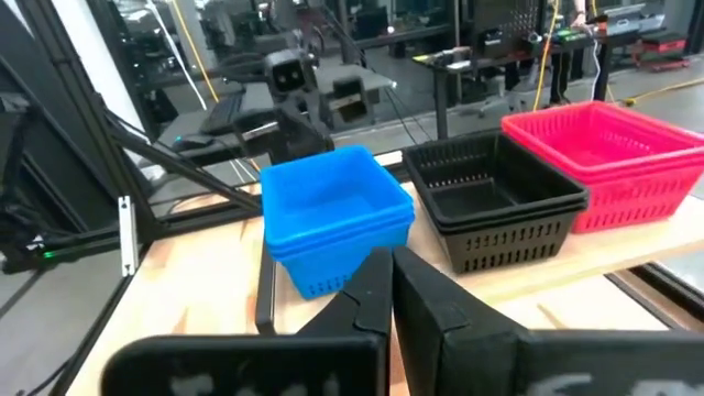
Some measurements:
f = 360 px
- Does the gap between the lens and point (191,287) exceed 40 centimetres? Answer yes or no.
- Yes
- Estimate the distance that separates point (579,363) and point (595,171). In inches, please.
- About 11.5 inches
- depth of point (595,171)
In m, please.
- About 0.277 metres
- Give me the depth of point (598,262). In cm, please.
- About 28.8 centimetres
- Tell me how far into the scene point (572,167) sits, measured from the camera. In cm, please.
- About 28.6 centimetres
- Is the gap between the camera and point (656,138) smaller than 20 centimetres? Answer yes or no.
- No
